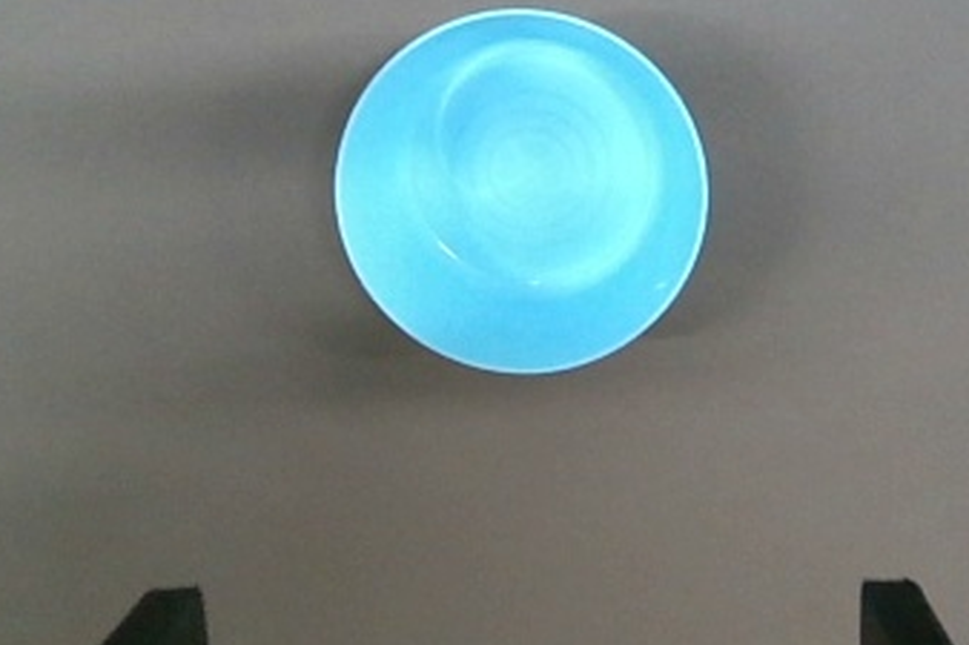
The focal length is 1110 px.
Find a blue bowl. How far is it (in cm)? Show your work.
Position in the image: (523, 190)
Edges: (336, 190), (706, 190)
Size in the image = 706 - 336 = 370 px
Real size ≈ 12.3 cm
Depth = focal length × real size / size in the image = 1110 × 12.3 / 370 = 36.9 cm
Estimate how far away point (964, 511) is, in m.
0.428
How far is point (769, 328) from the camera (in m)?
0.413
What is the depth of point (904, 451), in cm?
42.3
